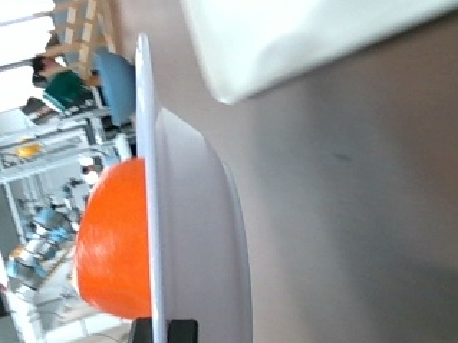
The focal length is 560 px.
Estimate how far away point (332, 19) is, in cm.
22.4
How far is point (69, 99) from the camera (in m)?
1.10
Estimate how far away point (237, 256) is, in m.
0.18
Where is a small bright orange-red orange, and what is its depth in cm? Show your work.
Position in the image: (111, 243)
Edges: (108, 168), (114, 313)
Span in the image = sqrt((114 - 108)**2 + (313 - 168)**2) = 145 px
Actual span ~ 5.7 cm
Distance = focal length * actual span / span in the image = 560 * 5.7 / 145 = 22.0 cm
